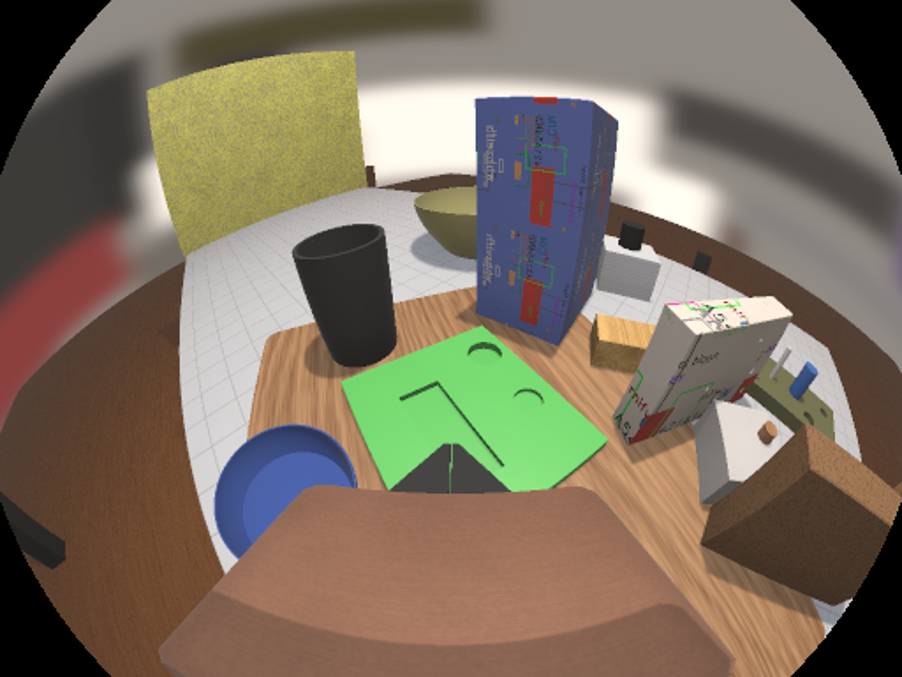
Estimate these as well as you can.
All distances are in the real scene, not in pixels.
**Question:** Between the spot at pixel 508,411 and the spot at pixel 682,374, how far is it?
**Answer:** 0.111 m.

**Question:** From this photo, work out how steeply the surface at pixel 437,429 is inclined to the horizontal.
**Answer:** 0°.

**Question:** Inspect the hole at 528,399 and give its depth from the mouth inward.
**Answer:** 0.003 m.

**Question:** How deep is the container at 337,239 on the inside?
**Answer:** 0.093 m.

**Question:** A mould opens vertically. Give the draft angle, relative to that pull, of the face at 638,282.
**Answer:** 0°.

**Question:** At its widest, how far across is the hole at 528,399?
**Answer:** 0.021 m.

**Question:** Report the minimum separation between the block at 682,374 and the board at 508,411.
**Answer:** 0.017 m.

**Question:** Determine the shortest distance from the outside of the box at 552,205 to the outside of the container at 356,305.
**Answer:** 0.076 m.

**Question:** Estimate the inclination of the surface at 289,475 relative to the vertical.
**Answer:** 90°.

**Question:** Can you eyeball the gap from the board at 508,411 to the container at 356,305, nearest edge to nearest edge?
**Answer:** 0.013 m.

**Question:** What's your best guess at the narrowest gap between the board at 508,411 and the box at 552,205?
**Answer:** 0.021 m.

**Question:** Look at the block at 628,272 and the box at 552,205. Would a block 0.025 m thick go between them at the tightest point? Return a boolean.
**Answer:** False

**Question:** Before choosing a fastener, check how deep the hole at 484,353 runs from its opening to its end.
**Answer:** 0.007 m.

